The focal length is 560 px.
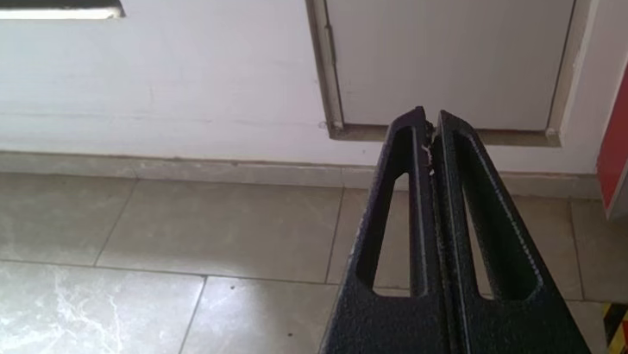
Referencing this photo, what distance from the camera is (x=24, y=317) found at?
4.782ft

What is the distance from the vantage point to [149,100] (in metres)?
1.433

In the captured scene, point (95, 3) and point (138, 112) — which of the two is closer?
point (95, 3)

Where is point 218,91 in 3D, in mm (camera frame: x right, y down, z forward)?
(-224, -207, 1362)

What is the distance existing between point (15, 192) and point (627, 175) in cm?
160.9

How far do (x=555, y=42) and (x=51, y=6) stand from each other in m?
1.096

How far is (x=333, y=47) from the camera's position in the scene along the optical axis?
123.9cm

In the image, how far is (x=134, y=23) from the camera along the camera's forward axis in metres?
1.253

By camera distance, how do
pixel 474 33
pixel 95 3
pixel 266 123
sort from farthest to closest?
pixel 266 123, pixel 95 3, pixel 474 33

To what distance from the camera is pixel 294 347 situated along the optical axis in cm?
128.1

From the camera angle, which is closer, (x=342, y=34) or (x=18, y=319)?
(x=342, y=34)

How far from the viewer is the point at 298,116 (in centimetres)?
138.2

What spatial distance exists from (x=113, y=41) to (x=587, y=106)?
1.071 metres

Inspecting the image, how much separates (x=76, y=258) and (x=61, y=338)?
8.43 inches

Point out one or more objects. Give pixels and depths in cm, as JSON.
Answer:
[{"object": "floor tiles", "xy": [42, 319], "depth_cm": 144.1}]

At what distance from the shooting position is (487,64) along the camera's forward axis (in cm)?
119.6

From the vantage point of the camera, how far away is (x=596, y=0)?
1.000m

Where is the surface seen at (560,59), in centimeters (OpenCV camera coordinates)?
(52.7, -25.4, 114.8)
